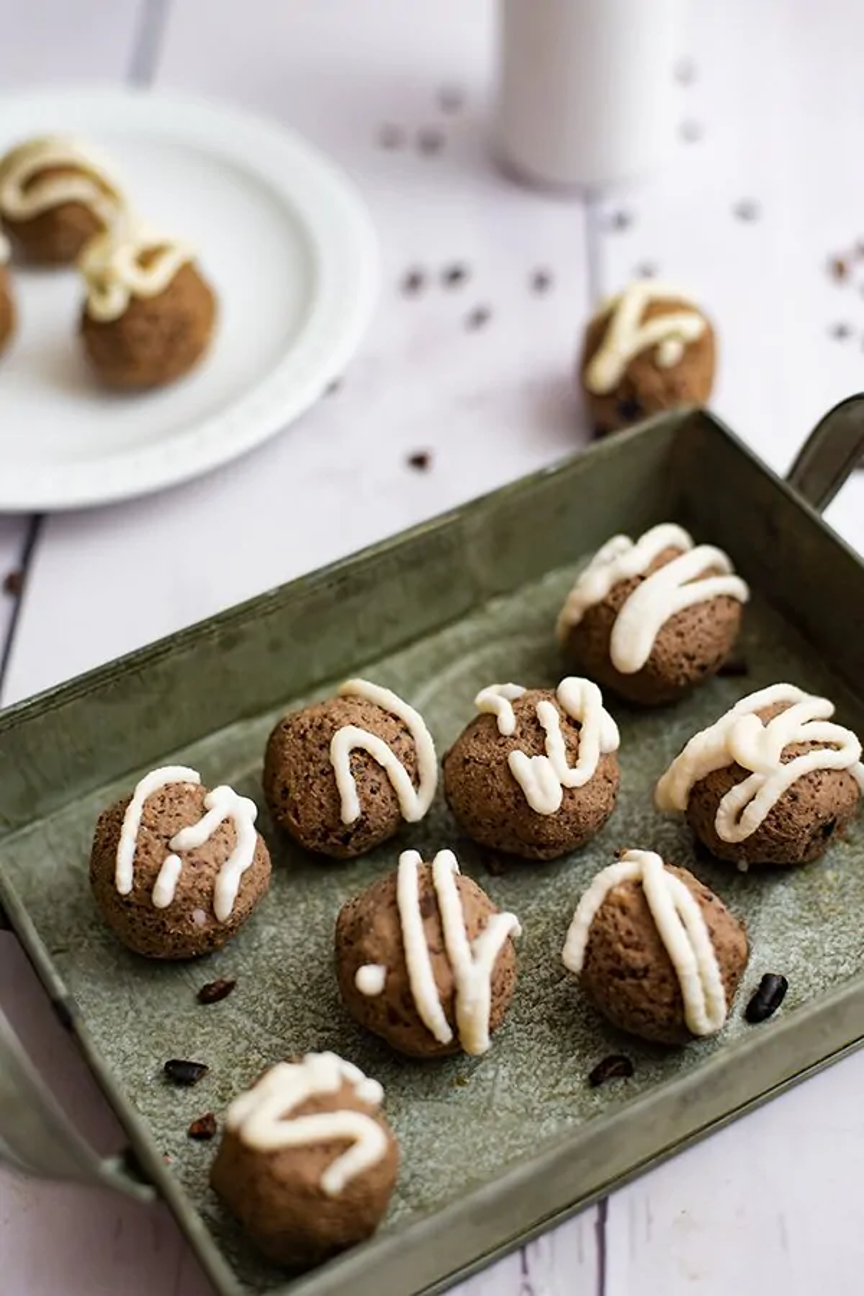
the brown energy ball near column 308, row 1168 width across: 3.1 cm
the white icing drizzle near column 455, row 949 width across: 2.1 cm
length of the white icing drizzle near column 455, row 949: 3.8 cm
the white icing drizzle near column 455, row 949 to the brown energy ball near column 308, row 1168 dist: 4.9 cm
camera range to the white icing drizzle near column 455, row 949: 46.3 cm
